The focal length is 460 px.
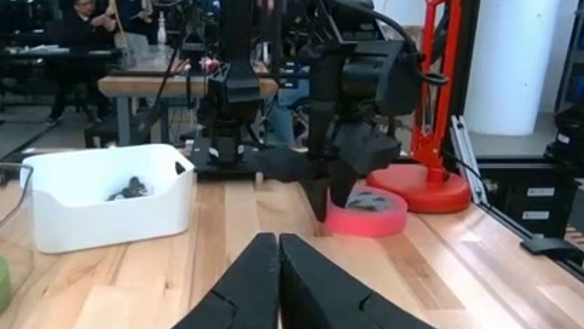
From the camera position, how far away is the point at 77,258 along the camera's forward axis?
0.483 m

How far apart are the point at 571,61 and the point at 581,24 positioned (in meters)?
0.363

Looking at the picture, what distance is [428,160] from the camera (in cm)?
70.5

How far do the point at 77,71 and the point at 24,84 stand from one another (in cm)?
65.8

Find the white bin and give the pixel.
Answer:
[108, 197]

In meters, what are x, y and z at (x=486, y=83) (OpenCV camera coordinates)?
(1.797, -0.757, 4.558)

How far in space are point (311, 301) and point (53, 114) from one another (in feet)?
16.104

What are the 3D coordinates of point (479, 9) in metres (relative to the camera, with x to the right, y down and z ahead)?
(0.271, -0.227, 0.713)

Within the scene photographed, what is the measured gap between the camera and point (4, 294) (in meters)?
0.389

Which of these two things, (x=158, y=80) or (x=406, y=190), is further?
(x=158, y=80)

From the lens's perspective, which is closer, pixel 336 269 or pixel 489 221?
pixel 336 269

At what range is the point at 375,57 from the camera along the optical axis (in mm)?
494

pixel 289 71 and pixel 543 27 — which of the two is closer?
pixel 289 71

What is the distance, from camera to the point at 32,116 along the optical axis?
459.0 centimetres

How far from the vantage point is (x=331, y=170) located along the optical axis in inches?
22.47

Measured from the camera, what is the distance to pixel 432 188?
68.8 centimetres

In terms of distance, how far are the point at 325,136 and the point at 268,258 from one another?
0.472m

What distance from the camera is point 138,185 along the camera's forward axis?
62.8cm
